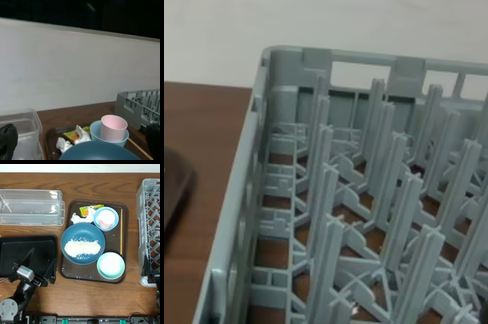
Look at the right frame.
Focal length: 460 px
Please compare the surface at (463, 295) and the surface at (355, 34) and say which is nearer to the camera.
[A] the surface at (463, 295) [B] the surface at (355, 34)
A

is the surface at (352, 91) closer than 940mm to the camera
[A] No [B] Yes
B

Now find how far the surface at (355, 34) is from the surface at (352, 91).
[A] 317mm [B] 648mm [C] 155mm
C

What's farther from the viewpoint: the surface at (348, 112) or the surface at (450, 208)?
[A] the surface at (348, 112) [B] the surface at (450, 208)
A

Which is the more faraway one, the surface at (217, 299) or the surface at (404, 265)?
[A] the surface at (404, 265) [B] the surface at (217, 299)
A

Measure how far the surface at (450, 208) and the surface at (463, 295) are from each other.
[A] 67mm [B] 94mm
A

